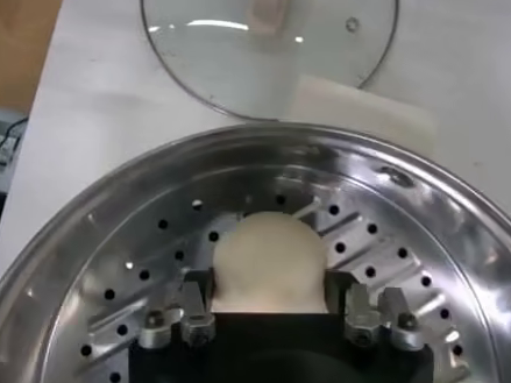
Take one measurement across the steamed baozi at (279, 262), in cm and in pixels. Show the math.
True span ≈ 7.0 cm
Opposite edges: (213, 262), (326, 262)
Span in pixels = 326 - 213 = 113 px
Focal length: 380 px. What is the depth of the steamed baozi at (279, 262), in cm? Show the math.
Distance from the camera = focal length · true span / span in pixels = 380 · 7.0 / 113 = 23.5 cm
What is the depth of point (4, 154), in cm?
95.1
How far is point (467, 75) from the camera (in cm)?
41.6
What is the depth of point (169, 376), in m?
0.130
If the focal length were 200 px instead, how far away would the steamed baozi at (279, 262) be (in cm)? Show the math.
Distance from the camera = focal length · true span / span in pixels = 200 · 7.0 / 113 = 12.4 cm
